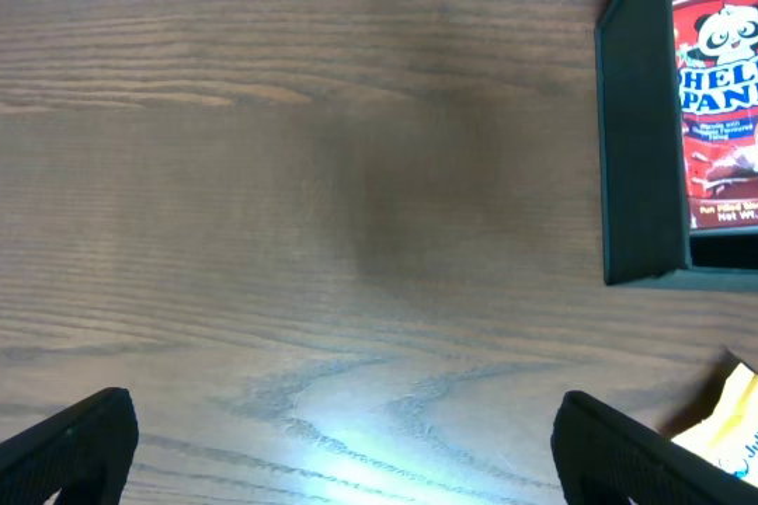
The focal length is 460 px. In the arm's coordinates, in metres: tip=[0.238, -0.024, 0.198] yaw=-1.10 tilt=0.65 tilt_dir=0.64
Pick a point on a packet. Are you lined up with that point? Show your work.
Packet: pixel (737, 439)
Spot straight below the gripper: (379, 362)
Offset right in the picture ~ 0.197 m
Offset up in the picture ~ -0.037 m
Picture right, in the arm's axes = (cos(yaw), sin(yaw)) = (cos(-1.10), sin(-1.10)) = (0.454, -0.891)
Picture up, in the arm's axes = (-sin(yaw), cos(yaw)) = (0.891, 0.454)
Move = offset right * picture right + offset up * picture up = 0.197 * (0.454, -0.891) + (-0.037) * (0.891, 0.454) = (0.056, -0.192) m
New position = tip + move = (0.238, -0.024) + (0.056, -0.192) = (0.294, -0.216) m
Length of the move = sqrt(0.056**2 + (-0.192)**2) = 0.200 m
Lined up (within 0.02 m)? 0.200 >= 0.02, so no
